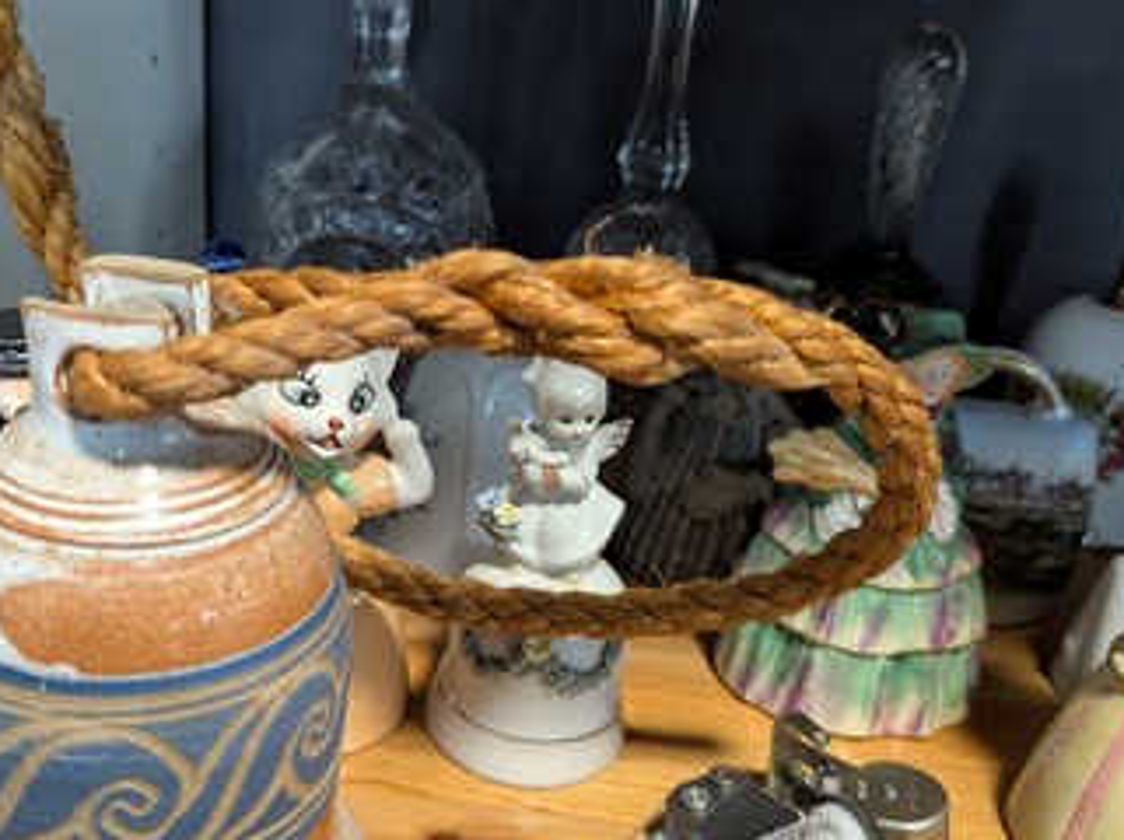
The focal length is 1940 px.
- the braided rope loop at pixel x=569, y=327 depth from viewpoint: 36.2 centimetres.
- the white cherub figurine bell at pixel x=540, y=551 / the angel figurine at pixel x=898, y=607 distance: 10.0 centimetres.
- lens-to-white cherub figurine bell at pixel x=540, y=551 distance: 47.1 centimetres.
